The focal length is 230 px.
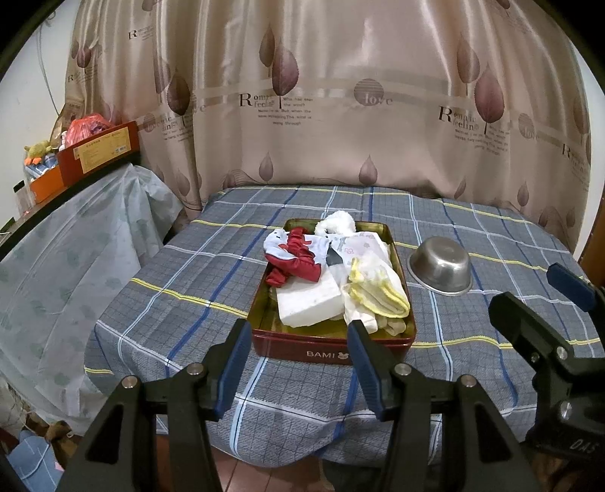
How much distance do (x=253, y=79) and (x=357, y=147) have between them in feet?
1.16

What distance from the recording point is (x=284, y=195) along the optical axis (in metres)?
0.60

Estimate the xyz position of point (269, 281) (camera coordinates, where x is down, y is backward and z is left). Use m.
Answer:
(0.024, -0.271, 0.034)

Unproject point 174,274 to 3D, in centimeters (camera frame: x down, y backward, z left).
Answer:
(2.4, -36.7, 21.9)

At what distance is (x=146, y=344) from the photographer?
24.4cm

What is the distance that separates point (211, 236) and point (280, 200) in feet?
0.68

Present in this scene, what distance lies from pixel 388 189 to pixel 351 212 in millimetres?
170

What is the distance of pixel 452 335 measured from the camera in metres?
0.24

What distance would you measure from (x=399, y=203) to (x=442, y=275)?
11.18 inches

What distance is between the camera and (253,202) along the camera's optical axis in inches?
23.11

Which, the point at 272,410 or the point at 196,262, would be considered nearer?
the point at 272,410

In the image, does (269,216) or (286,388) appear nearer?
(286,388)

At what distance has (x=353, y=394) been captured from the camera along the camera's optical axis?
7.88 inches

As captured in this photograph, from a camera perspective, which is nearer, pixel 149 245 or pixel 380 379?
pixel 380 379

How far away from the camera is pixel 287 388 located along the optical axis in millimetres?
210

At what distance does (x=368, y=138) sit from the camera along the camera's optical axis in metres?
0.53

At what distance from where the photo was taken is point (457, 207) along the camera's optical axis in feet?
1.69

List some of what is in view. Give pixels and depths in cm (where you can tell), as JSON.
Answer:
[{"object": "red ruffled cloth", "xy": [299, 261], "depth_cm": 24.5}, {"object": "red box", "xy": [100, 151]}, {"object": "patterned white cloth", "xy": [359, 242], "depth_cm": 32.4}, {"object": "curtain", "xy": [340, 95], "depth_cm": 46.7}, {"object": "steel bowl", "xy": [441, 265], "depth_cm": 30.4}, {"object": "red tin tray", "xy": [329, 354], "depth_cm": 22.0}]
